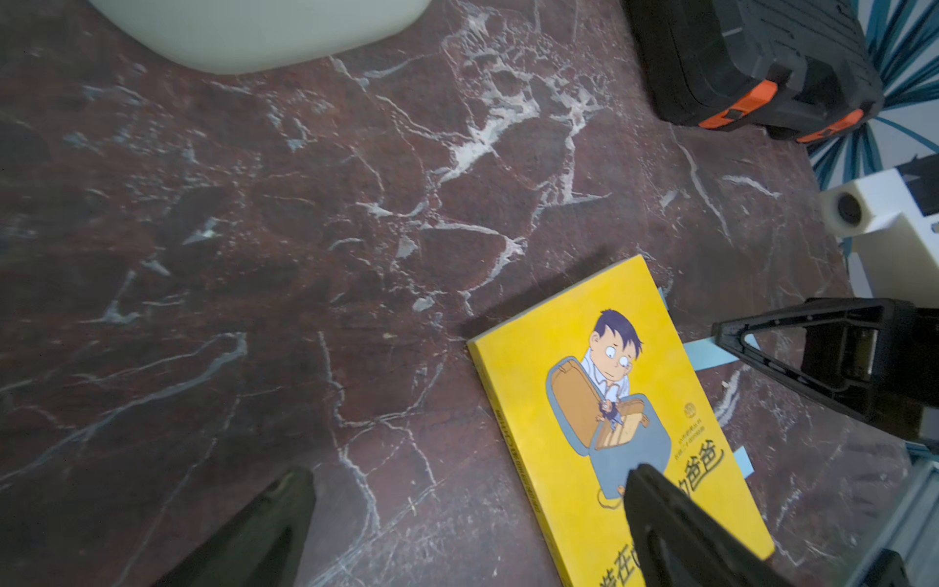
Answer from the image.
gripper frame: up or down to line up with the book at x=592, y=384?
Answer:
Down.
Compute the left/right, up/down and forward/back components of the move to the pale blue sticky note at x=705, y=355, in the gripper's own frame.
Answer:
0.206m right; 0.086m down; 0.169m forward.
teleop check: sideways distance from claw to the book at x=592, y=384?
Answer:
0.078m right.
